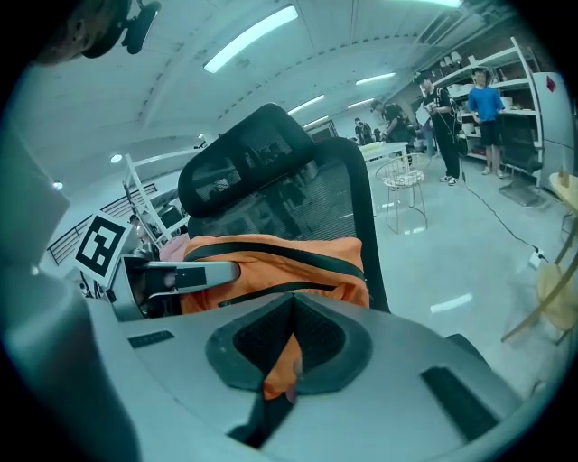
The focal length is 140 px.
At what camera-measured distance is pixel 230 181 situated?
32.2 cm

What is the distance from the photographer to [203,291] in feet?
0.466

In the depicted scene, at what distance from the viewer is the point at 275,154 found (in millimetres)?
276

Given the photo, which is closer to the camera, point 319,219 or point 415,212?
point 319,219

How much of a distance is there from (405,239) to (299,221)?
1362 millimetres

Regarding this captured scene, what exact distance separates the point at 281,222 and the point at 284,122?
0.225 m

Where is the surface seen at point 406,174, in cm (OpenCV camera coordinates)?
(119.9, -54.0, 112.7)

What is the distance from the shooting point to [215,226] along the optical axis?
0.369 metres

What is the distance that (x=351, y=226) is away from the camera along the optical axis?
30.4cm

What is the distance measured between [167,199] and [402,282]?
9.295 ft

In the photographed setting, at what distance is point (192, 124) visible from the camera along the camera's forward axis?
7.143ft

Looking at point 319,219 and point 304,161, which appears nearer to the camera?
point 304,161

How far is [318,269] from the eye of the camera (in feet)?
0.469

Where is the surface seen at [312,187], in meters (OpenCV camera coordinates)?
(0.048, -0.090, 0.306)

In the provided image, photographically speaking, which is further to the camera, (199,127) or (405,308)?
(199,127)

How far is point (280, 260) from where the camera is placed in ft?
0.504

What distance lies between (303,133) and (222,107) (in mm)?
3691

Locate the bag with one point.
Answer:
(282,365)
